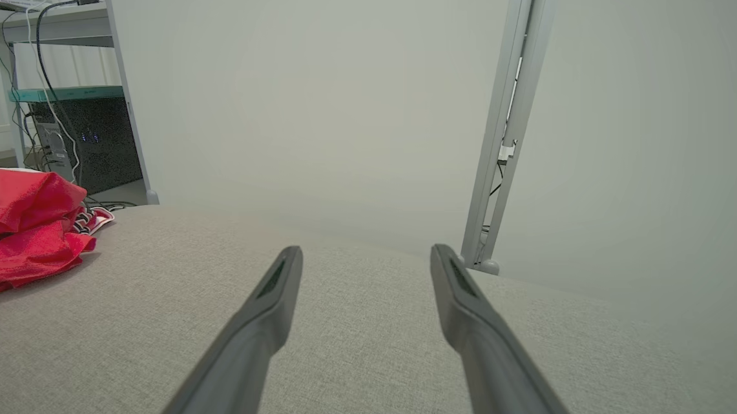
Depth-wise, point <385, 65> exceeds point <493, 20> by 87 millimeters.
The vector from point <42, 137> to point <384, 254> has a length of 1871 millimeters.
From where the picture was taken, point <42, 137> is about 1431 millimeters away.
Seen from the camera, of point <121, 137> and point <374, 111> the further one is point <121, 137>.
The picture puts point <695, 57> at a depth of 484 millimeters.
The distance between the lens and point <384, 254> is 458 millimeters.
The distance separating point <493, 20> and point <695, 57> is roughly 308 millimeters.
